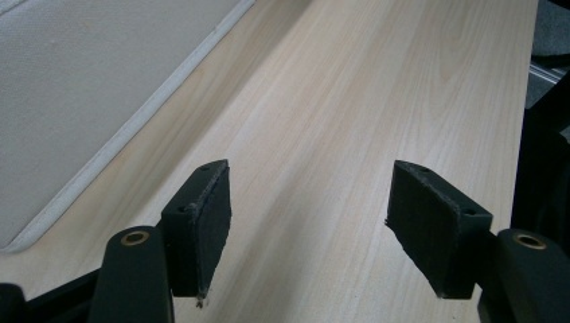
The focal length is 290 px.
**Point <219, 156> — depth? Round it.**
The z-distance from the camera to point <219, 156> is 7 inches.

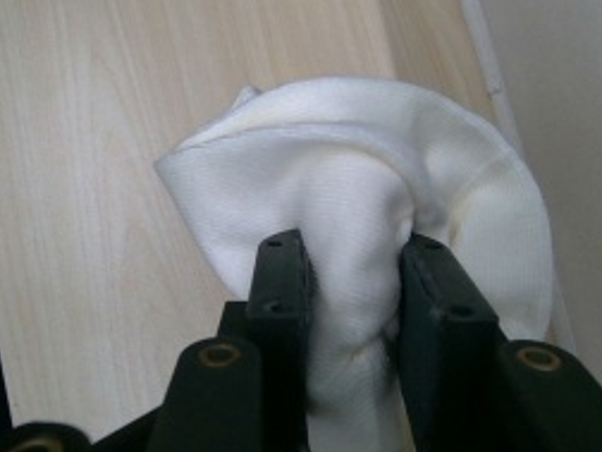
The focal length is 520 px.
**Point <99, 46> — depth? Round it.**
The z-distance from the camera to point <99, 46> is 10 inches.

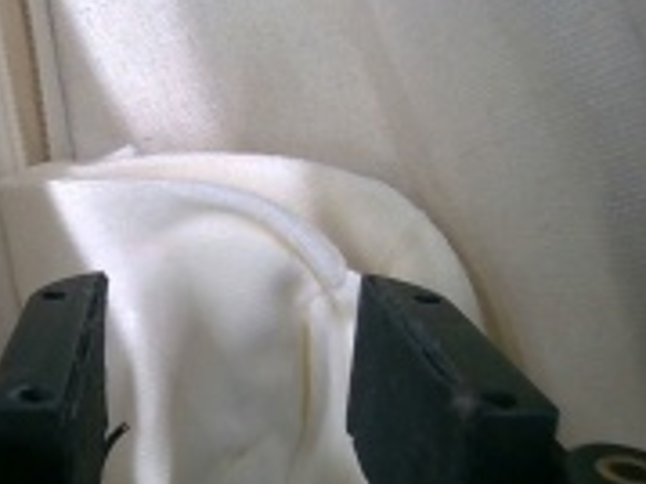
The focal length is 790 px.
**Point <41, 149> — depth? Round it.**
The z-distance from the camera to point <41, 149> is 6 inches.

